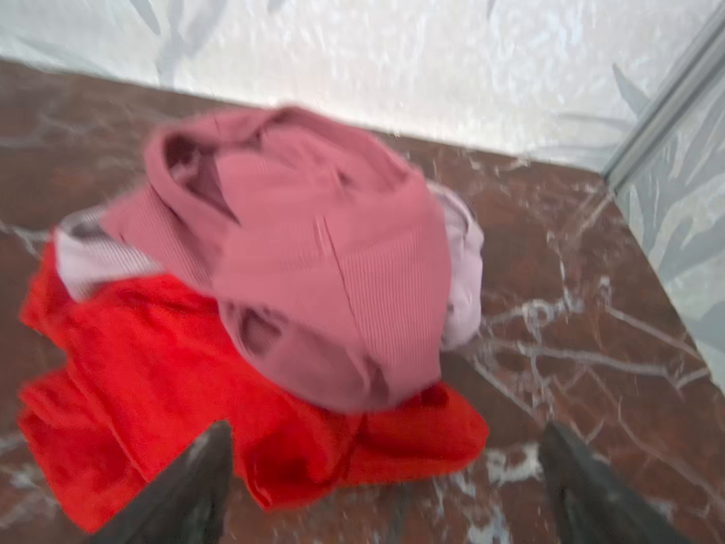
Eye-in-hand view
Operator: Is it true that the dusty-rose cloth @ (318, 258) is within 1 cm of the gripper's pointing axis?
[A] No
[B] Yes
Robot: [A] No
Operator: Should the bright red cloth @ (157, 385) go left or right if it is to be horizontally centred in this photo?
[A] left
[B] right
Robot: [B] right
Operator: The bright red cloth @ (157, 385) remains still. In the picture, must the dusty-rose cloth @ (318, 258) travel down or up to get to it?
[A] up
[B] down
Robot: [B] down
